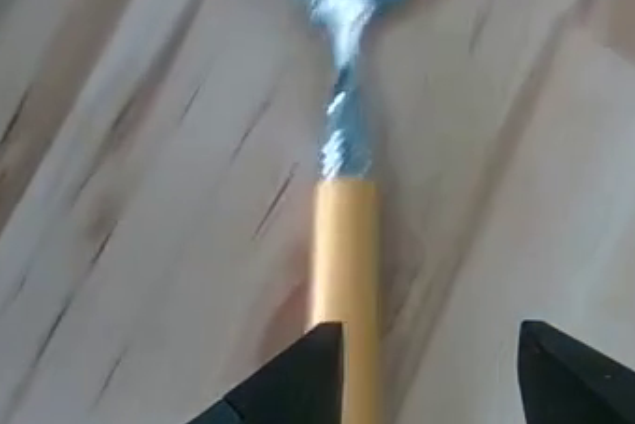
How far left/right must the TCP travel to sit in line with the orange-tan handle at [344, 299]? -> left 0.7 inches
